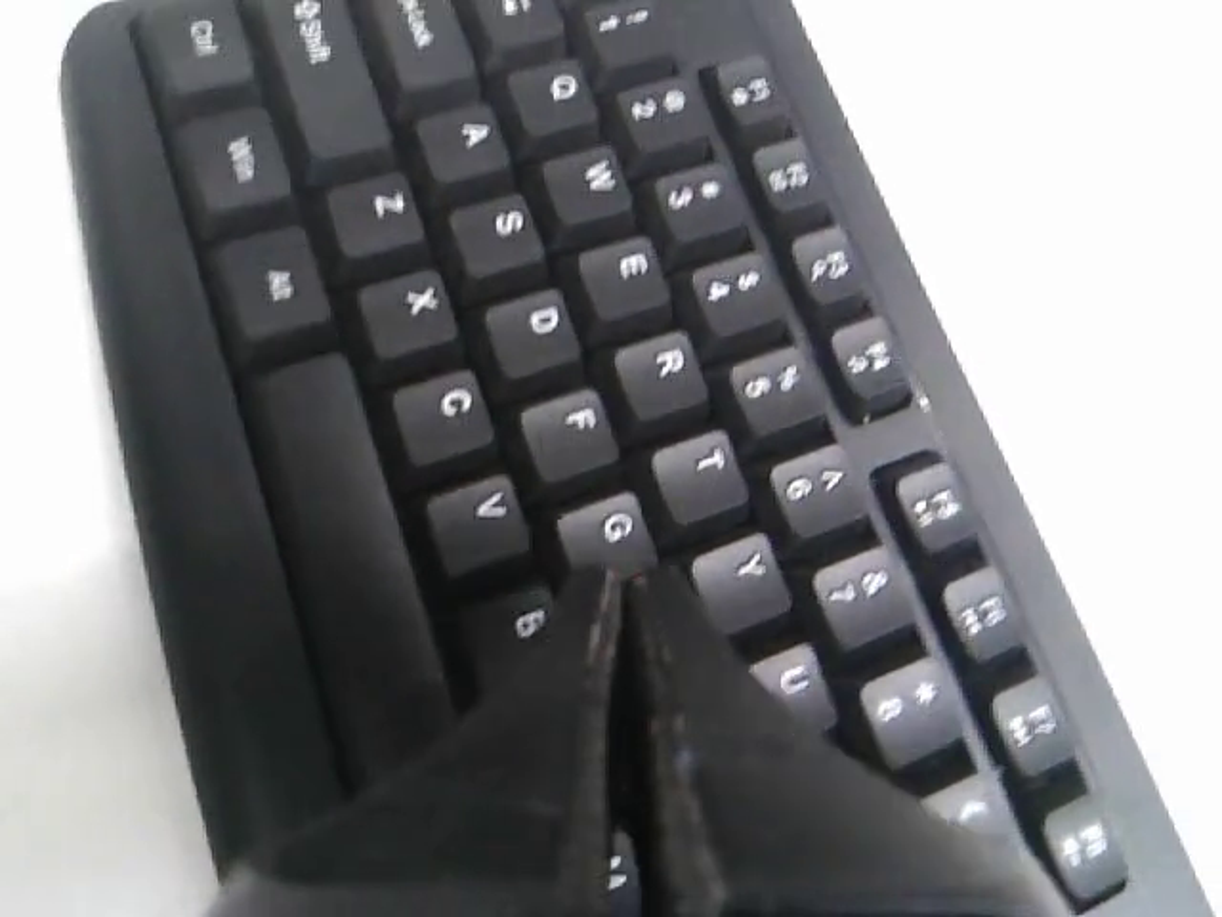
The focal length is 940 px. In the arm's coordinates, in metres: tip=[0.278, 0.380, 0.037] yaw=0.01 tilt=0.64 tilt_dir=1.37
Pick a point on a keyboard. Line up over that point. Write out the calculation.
Keyboard: at (489, 297)
Going straight down, the gripper lands at: (587, 683)
Gap right in the picture ≈ -0.018 m
Gap up in the picture ≈ 0.065 m
Picture right, in the arm's axes = (cos(yaw), sin(yaw)) = (cos(0.01), sin(0.01)) = (1.000, 0.010)
Picture up, in the arm's axes = (-sin(yaw), cos(yaw)) = (-0.010, 1.000)
Move = gap right × picture right + gap up × picture up = -0.018 × (1.000, 0.010) + 0.065 × (-0.010, 1.000) = (-0.019, 0.065) m
New position = tip + move = (0.278, 0.380) + (-0.019, 0.065) = (0.259, 0.445) m
Length of the move = √((-0.019)² + 0.065²) = 0.068 m
Lined up to begin with (within 0.02 m)? 0.068 ≥ 0.02, so no
